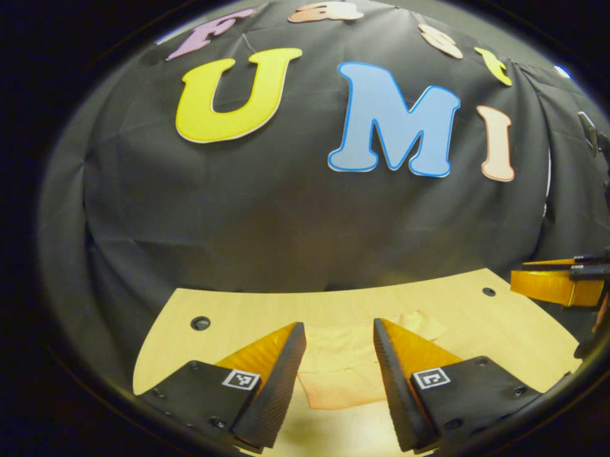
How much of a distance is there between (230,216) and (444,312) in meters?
0.62

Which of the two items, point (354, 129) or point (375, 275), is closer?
point (354, 129)

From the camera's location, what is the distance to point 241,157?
1.356 ft

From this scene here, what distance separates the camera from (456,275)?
55.7 centimetres

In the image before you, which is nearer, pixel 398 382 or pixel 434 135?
pixel 398 382

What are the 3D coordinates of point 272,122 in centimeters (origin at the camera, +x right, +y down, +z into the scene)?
(-8.1, -25.9, 38.6)

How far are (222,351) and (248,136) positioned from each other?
528 mm

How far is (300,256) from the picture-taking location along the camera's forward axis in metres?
0.51

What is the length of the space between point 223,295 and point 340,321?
0.34 meters

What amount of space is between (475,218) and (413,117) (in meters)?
0.41

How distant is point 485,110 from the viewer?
32.1 centimetres

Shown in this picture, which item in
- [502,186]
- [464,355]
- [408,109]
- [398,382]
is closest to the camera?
[398,382]

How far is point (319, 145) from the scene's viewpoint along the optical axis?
408 millimetres

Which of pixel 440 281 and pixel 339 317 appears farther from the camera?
pixel 440 281

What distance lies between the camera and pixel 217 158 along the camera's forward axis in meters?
0.41

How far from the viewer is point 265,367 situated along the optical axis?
8.3 cm

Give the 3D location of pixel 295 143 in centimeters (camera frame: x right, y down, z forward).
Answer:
(-2.7, -20.9, 40.5)

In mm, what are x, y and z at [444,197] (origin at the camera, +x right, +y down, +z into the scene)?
(376, -103, 455)

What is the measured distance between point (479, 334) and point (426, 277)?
292 mm

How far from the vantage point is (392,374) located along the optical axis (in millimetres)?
68

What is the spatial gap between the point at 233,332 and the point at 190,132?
0.53 metres

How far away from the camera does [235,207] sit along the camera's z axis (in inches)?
17.99

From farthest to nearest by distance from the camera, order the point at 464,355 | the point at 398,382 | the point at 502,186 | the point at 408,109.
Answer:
1. the point at 502,186
2. the point at 408,109
3. the point at 464,355
4. the point at 398,382
